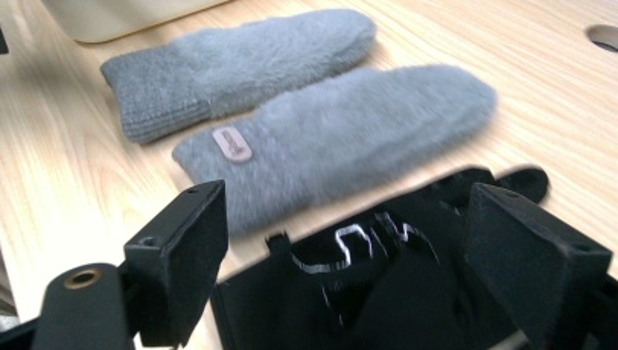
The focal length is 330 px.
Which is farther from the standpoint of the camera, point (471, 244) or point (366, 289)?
point (366, 289)

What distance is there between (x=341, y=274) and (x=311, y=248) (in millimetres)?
23

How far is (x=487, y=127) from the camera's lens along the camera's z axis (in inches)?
9.99

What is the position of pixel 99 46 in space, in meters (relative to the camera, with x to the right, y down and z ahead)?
(-0.201, -0.123, 0.317)

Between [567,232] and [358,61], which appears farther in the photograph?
[358,61]

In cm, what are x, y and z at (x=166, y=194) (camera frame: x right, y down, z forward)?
(-9.5, 1.3, 22.2)

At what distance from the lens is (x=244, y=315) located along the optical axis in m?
0.158

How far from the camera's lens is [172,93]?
0.780 feet

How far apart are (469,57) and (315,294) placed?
0.262 metres

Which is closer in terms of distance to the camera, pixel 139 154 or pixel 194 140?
pixel 194 140

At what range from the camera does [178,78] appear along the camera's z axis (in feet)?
0.810

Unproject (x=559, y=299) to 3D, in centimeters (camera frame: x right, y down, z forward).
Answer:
(4.9, 2.4, 6.4)

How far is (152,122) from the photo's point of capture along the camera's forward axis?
0.231m

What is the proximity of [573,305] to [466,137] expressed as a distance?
203 mm

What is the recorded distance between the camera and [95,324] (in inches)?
2.00

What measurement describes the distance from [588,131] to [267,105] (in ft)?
0.804

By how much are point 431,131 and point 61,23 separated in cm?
32.9

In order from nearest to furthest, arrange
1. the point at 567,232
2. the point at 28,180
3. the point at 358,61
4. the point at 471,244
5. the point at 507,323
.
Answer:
the point at 567,232 < the point at 471,244 < the point at 507,323 < the point at 28,180 < the point at 358,61

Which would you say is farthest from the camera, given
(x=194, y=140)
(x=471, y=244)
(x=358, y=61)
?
(x=358, y=61)

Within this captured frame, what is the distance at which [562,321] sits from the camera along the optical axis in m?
0.064

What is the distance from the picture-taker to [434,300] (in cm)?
16.8

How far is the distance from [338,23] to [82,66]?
0.767 ft

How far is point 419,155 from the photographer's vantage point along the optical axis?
220 millimetres
